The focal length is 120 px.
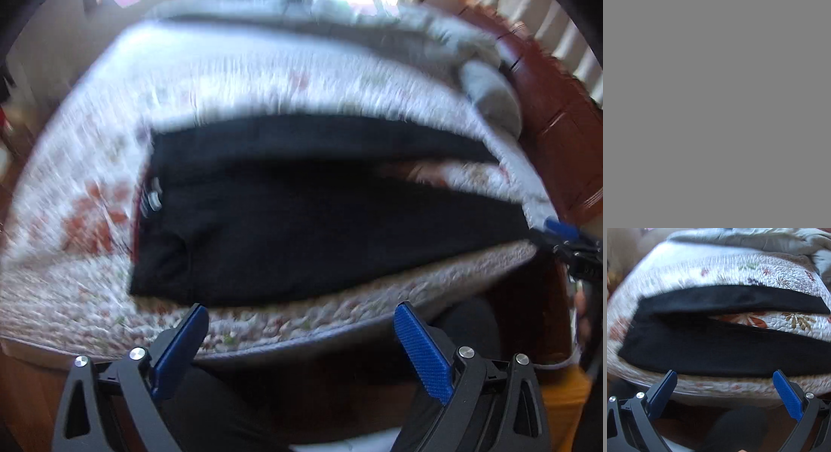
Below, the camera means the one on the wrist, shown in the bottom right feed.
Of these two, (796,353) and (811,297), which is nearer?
(796,353)

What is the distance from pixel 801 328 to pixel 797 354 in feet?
0.272

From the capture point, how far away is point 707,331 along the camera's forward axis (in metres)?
0.293

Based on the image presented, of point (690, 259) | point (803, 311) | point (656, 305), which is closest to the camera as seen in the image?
point (803, 311)

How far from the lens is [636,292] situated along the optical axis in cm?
45.0

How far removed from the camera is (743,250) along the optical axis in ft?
1.779

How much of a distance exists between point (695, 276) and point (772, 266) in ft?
1.169

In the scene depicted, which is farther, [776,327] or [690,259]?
[690,259]

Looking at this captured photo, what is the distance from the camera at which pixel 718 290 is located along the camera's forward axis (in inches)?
14.17

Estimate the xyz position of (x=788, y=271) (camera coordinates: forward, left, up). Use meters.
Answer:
(0.398, -0.319, 0.319)

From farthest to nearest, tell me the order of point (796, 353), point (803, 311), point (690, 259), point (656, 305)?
point (690, 259) > point (656, 305) > point (803, 311) > point (796, 353)

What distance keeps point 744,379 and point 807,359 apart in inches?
6.66

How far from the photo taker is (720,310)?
1.040ft

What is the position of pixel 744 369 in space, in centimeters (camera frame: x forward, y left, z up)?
(23.9, -5.4, -6.5)

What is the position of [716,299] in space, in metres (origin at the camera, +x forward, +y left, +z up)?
(0.335, 0.010, 0.121)

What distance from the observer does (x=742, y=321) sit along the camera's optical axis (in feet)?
0.970

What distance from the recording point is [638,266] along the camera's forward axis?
676 mm

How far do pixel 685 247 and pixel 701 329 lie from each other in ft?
2.987

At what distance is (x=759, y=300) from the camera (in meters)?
0.317

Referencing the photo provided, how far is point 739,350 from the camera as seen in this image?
10.26 inches

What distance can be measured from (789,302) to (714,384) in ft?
1.063

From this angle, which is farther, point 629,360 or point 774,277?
point 774,277

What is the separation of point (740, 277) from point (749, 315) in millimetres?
195
